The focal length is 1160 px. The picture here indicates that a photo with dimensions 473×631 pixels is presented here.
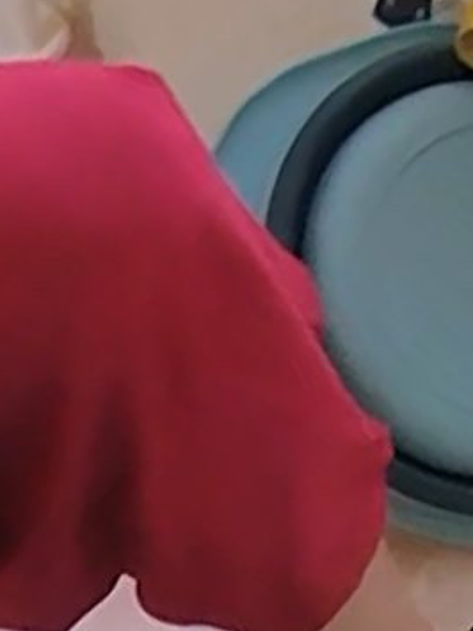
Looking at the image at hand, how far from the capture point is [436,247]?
859 mm

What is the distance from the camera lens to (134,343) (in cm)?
40.3

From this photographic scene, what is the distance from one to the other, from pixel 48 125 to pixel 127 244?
4.4 centimetres

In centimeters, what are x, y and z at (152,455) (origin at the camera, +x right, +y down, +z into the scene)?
(-3.2, 5.3, 44.1)

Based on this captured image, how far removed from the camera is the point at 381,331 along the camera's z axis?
2.704 ft

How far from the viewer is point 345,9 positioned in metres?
1.106

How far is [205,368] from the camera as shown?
0.414 metres

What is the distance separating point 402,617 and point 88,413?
0.262m

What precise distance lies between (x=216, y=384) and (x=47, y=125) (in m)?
0.103

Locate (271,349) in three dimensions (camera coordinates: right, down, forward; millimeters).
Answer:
(12, 12, 420)

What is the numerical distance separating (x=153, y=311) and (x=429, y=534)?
0.500 metres

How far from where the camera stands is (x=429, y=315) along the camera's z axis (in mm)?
838

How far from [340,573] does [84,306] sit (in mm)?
192

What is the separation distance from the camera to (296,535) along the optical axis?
48.9cm

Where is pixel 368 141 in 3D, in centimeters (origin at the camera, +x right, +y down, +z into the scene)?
(9.9, -12.7, 88.1)

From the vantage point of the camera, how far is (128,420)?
426 millimetres

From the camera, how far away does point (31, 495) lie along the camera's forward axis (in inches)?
17.44

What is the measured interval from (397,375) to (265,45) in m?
0.470
